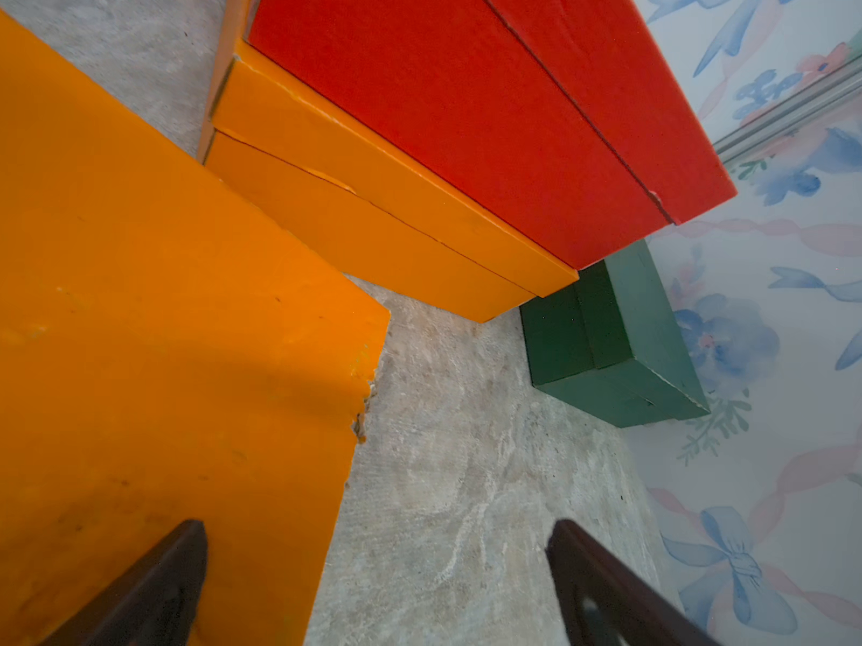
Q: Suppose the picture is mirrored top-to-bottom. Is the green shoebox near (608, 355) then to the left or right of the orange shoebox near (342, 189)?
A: right
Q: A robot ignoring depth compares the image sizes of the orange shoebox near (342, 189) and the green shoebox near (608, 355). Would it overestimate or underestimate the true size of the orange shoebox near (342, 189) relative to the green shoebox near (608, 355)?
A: overestimate
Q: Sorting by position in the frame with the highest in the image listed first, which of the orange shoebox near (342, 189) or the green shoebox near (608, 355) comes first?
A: the orange shoebox
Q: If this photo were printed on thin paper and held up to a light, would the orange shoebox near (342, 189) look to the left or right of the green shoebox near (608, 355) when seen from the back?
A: right
